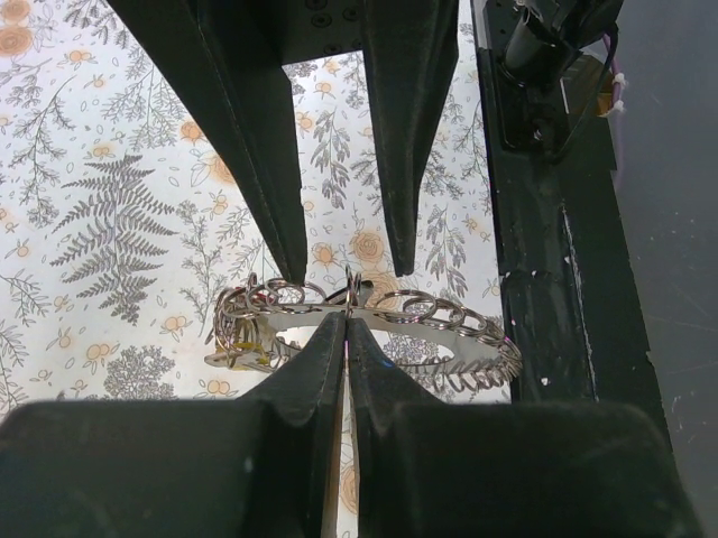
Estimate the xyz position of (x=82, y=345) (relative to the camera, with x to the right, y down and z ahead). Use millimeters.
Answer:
(-205, 56, 333)

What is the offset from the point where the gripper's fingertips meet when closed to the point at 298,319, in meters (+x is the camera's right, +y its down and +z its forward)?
(-0.018, 0.000, 0.018)

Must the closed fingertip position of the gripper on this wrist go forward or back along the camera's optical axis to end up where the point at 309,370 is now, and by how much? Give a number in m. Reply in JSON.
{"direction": "back", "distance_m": 0.055}

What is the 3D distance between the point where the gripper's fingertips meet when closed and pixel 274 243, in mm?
40

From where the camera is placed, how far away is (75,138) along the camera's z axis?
15.51 inches

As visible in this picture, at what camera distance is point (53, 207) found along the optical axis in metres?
0.369

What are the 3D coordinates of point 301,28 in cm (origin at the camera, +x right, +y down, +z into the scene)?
(-1.5, -7.7, 13.7)

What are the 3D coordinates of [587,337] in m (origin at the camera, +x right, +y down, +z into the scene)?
(0.198, 0.054, 0.365)

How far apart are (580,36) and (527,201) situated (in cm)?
14.2

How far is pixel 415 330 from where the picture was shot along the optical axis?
6.39 inches

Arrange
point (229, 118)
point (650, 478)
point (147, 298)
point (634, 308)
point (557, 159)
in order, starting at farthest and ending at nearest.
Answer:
point (557, 159), point (634, 308), point (147, 298), point (229, 118), point (650, 478)

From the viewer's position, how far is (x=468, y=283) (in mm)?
376

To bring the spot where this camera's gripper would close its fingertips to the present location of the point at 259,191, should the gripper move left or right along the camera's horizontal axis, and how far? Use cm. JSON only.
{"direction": "left", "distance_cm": 2.3}

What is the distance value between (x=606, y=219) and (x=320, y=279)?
0.274 m

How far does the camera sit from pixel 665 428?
34.6 centimetres

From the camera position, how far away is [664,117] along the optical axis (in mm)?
459

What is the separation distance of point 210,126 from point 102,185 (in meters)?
0.328

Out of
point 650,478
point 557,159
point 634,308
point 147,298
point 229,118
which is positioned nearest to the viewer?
point 650,478

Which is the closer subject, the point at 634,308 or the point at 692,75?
the point at 634,308

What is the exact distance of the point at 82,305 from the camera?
34.4 cm

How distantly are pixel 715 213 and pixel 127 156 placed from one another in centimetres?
55.7

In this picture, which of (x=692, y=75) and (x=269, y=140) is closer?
(x=269, y=140)

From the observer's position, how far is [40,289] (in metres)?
0.345

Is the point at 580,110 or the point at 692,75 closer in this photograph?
the point at 580,110

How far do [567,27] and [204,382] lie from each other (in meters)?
0.409

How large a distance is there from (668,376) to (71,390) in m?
0.472

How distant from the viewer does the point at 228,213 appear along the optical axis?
1.248 feet
